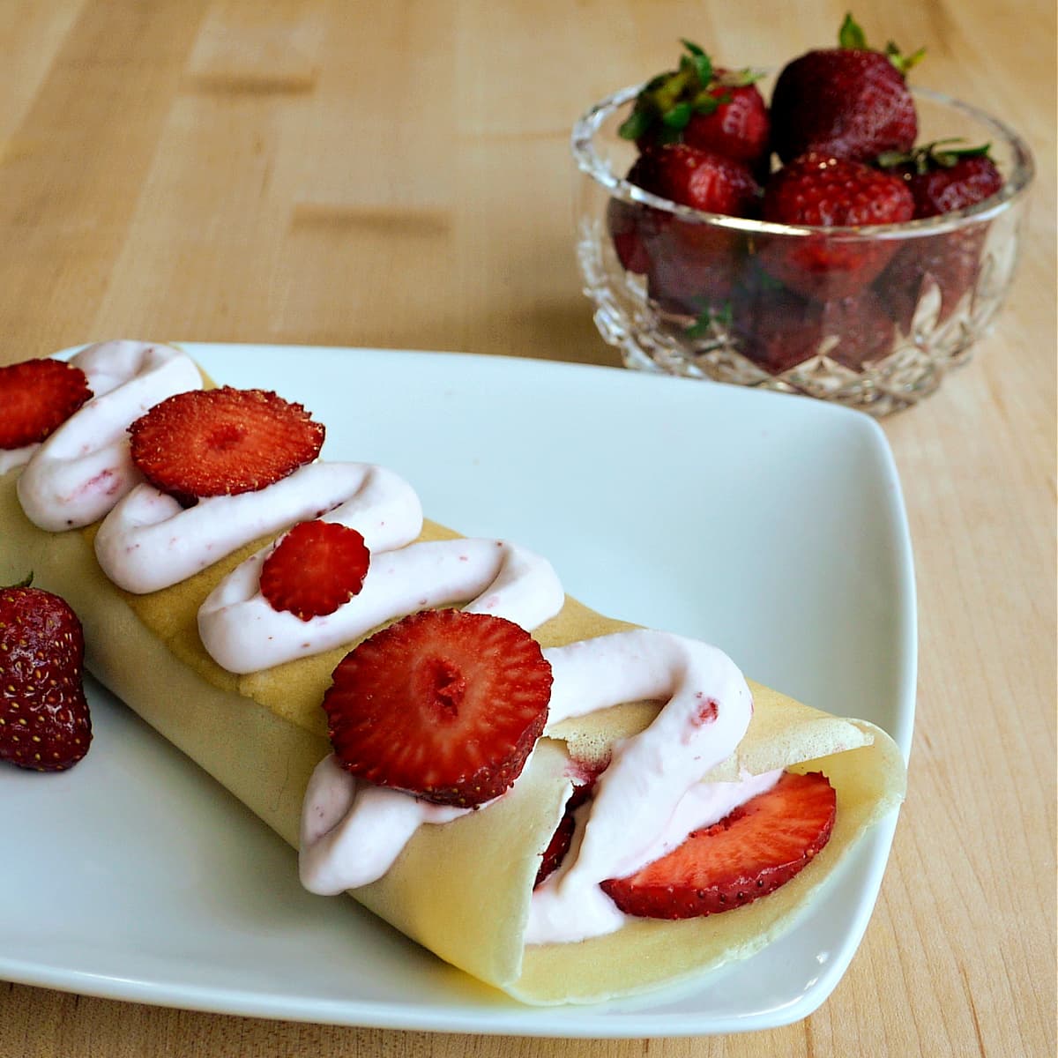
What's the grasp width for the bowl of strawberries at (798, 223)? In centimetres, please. 11 centimetres
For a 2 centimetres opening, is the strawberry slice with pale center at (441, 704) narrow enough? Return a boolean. false
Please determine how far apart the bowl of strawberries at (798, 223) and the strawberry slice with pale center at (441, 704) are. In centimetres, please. 18 centimetres
